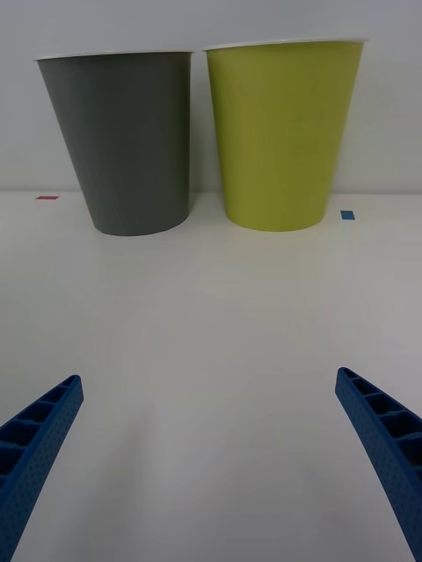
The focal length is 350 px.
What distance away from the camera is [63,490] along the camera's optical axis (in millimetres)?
207

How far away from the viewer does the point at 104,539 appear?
18.4 centimetres

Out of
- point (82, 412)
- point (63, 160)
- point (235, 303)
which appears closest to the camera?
point (82, 412)

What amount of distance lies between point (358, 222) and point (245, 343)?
31.6 centimetres

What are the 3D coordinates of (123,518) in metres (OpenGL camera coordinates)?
(-0.049, -0.134, -0.192)

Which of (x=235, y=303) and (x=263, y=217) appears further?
(x=263, y=217)

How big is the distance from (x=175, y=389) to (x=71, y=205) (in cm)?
49.4

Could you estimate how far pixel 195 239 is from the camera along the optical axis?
491 mm

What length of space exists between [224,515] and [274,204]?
380mm

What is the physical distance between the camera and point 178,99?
0.443 metres

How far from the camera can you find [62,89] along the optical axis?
39.8cm

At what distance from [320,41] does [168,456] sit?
418 mm

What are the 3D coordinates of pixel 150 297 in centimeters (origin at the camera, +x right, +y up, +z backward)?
(-6.4, -1.7, -37.5)

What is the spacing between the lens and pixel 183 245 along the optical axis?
47.7 centimetres

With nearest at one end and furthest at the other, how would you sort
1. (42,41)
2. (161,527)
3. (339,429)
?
(161,527)
(339,429)
(42,41)

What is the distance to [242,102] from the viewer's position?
16.26 inches

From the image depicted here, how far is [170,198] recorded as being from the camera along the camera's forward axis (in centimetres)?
50.4

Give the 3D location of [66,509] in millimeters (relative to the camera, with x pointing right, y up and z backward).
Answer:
(-83, -132, -198)

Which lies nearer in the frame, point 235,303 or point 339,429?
point 339,429

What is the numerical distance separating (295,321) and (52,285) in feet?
0.922

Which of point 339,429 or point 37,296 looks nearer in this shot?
point 339,429

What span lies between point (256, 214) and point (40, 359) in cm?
33.3

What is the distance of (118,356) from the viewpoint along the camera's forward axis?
0.301m
